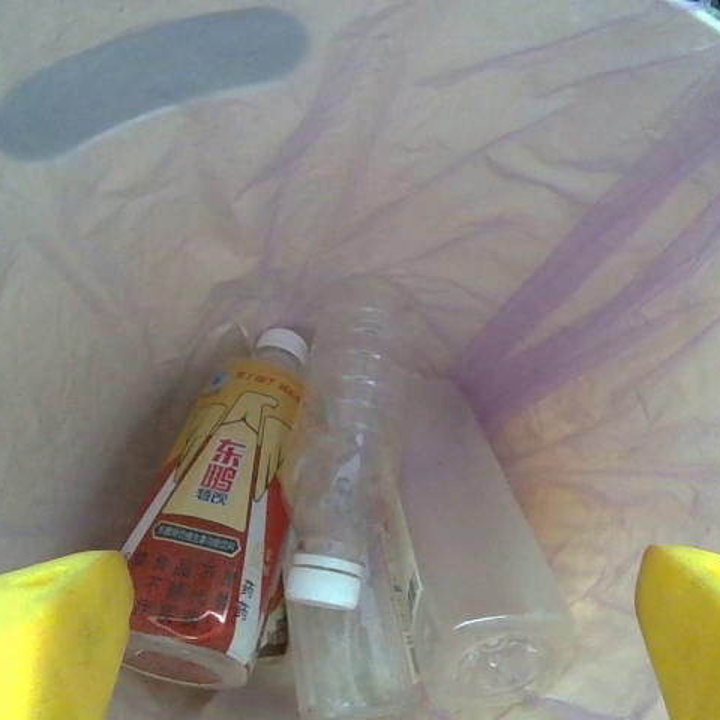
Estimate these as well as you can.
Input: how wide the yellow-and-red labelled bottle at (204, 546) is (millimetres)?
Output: About 59mm.
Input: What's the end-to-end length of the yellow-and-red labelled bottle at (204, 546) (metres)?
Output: It's 0.150m long.
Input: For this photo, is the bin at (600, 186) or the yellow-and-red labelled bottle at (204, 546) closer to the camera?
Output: The bin is the nearer one.
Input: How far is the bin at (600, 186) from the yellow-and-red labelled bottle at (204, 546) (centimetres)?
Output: About 20.0cm apart.
